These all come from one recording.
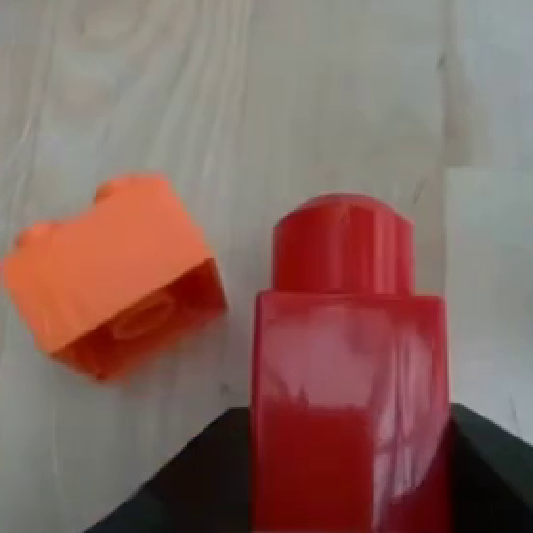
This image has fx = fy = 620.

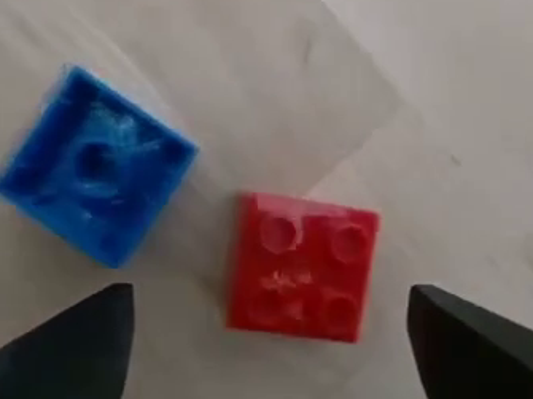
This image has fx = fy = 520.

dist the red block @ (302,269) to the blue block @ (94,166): 5.2 centimetres
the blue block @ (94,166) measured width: 3.2 centimetres
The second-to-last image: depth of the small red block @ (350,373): 9.6 centimetres
